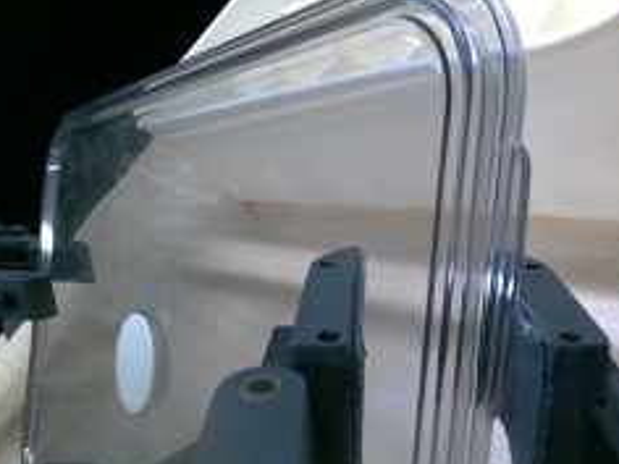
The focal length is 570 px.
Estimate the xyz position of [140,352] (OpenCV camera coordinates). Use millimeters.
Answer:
(-88, 64, 308)

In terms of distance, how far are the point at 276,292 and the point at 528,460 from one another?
0.200 meters

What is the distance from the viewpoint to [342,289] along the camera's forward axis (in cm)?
8.9

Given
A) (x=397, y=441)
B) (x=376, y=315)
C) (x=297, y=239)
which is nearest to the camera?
(x=397, y=441)

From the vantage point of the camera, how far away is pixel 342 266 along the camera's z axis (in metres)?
0.098

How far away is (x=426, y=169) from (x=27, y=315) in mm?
208

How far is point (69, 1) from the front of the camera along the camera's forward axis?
1129mm

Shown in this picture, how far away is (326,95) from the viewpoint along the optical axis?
18.5cm

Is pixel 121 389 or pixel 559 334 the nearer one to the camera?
pixel 559 334

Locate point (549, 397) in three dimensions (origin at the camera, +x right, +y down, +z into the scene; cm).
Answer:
(3.1, 2.2, 7.0)

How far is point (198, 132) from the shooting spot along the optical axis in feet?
0.893

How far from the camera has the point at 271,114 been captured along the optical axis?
0.220 metres

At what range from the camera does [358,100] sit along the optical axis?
0.178 m

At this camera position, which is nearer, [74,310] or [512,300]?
[512,300]

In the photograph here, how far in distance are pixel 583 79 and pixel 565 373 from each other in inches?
3.23

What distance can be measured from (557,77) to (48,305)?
0.856 ft

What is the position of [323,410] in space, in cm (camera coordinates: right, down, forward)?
(0.2, 2.4, 7.5)

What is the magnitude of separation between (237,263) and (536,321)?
0.240 meters

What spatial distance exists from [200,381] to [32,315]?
0.090m

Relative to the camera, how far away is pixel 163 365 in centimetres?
29.8

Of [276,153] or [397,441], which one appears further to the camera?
[276,153]

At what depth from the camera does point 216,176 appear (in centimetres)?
31.2

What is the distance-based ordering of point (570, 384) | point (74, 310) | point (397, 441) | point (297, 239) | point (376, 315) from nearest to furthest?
point (570, 384) → point (397, 441) → point (376, 315) → point (297, 239) → point (74, 310)
